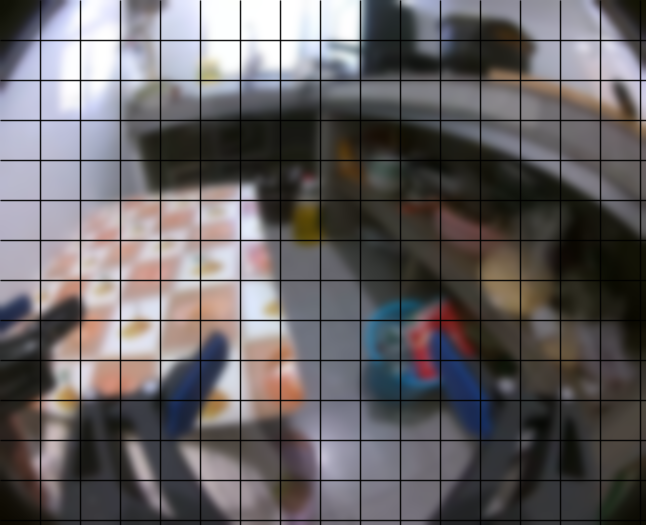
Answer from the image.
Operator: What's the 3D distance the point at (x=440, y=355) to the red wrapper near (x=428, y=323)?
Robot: 54.4 centimeters
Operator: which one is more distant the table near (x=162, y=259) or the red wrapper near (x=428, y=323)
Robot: the red wrapper
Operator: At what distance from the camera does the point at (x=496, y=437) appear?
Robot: 4.3 centimeters
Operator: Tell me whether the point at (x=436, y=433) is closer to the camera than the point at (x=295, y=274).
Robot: yes
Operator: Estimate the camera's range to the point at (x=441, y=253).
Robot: 57.6 centimeters
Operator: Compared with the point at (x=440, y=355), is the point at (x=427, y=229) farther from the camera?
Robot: yes
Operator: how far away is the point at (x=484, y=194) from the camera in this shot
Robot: 63.4 centimeters
